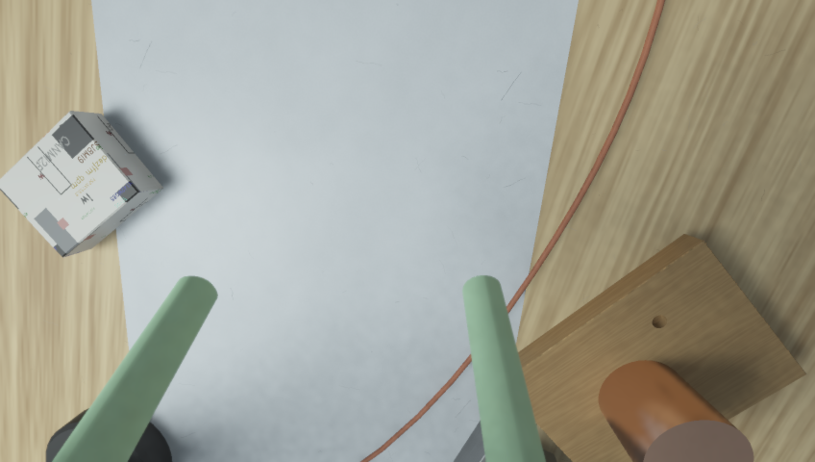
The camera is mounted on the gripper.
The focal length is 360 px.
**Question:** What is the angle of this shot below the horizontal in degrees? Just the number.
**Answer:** 76

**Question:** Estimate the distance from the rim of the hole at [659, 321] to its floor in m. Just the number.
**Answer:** 0.006

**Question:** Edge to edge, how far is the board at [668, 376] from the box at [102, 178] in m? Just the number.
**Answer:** 0.259

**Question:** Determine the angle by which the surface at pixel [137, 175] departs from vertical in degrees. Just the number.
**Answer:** 0

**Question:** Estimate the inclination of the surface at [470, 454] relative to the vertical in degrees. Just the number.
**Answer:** 0

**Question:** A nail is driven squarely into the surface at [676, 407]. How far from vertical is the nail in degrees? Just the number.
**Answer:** 90

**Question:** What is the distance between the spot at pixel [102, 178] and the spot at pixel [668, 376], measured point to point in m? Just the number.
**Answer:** 0.360

